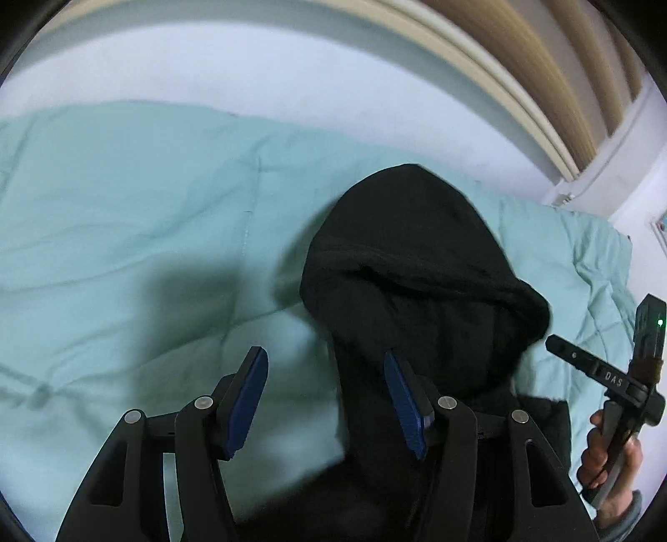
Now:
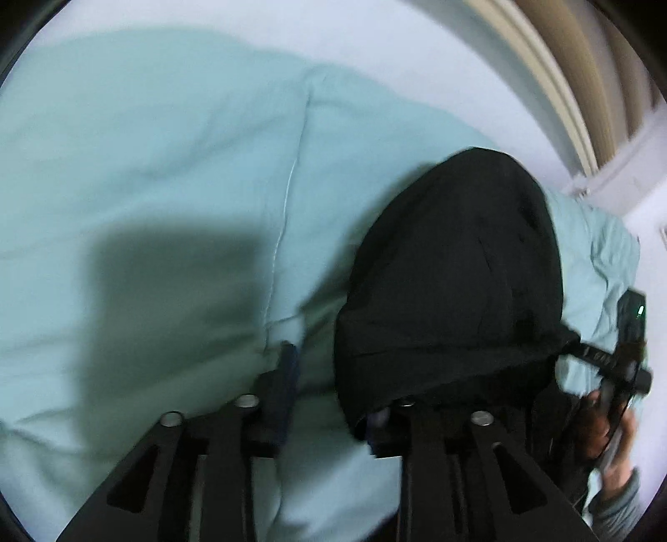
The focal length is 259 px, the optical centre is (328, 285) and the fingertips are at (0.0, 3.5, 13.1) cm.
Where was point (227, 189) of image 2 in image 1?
[206, 244]
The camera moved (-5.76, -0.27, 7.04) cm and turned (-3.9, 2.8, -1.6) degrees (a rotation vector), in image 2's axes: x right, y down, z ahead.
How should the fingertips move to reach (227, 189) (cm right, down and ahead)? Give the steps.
Match in image 1: (206, 244)
Lens distortion: too large to triangulate
Estimated depth: about 11.7 cm
Right of the camera: about -5.1 cm
Down from the camera: about -4.8 cm
From the fingertips = (right, down, depth) - fingertips = (-5.1, -4.8, 11.7) - (0.0, 3.5, 13.1) = (-5.1, -8.3, -1.4) cm
Between the fingers? no
